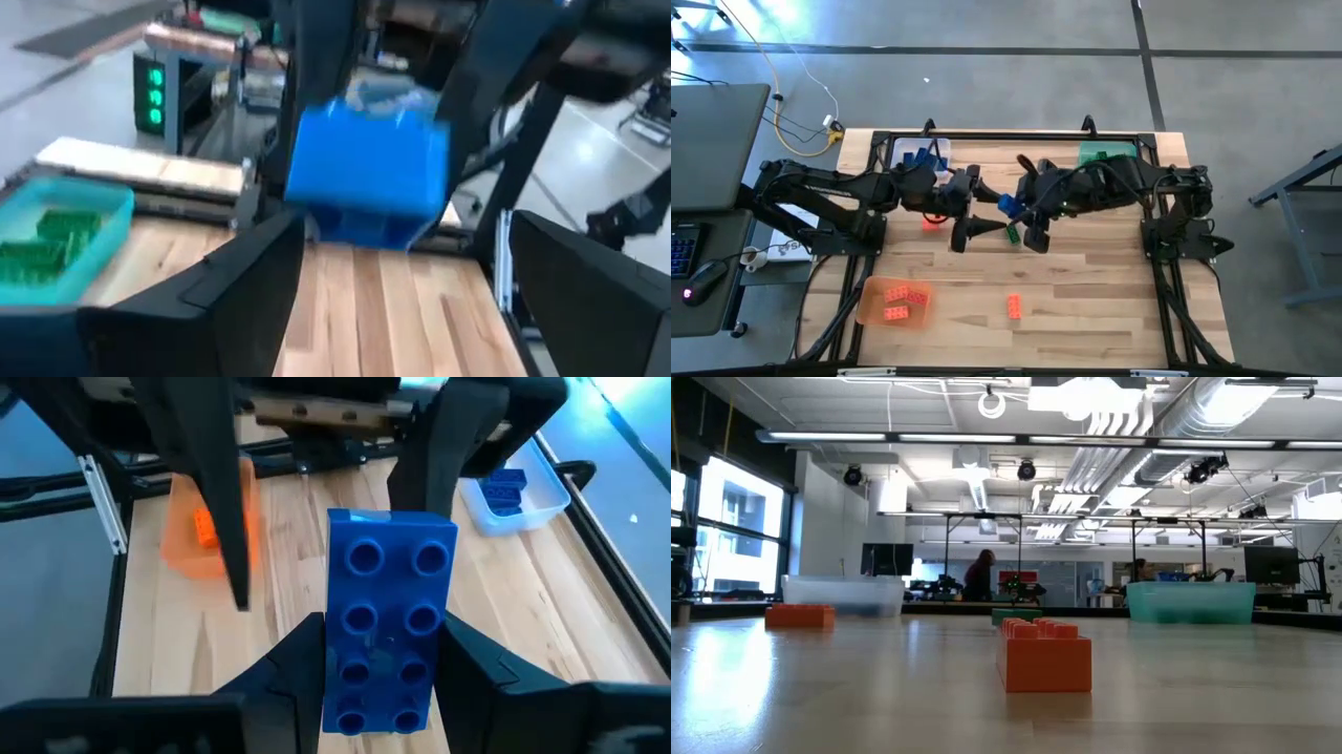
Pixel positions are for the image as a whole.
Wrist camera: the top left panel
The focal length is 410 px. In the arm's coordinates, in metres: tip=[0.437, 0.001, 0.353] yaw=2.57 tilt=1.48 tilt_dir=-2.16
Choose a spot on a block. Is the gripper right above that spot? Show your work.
Block: at (369, 169)
Going straight down, the gripper lands at: (415, 229)
Gap right in the image ≈ -0.017 m
Gap up in the image ≈ -0.011 m, after correcting for the viewing angle (in raw pixels, the point is above the landing spot)
Image right, in the arm's axes = (cos(yaw), sin(yaw)) = (cos(2.57), sin(2.57)) = (-0.841, 0.541)
Image up, in the arm's axes = (-sin(yaw), cos(yaw)) = (-0.541, -0.841)
Move = gap right · image right + gap up · image up = -0.017 · (-0.841, 0.541) + (-0.011) · (-0.541, -0.841) = (0.020, 0.000) m
New position = tip + move = (0.437, 0.001) + (0.020, 0.000) = (0.457, 0.001) m
Length of the move = √(0.020² + 0.000²) = 0.02000 m
Lined up (within 0.02 m)? 0.02000 ≥ 0.02, so no
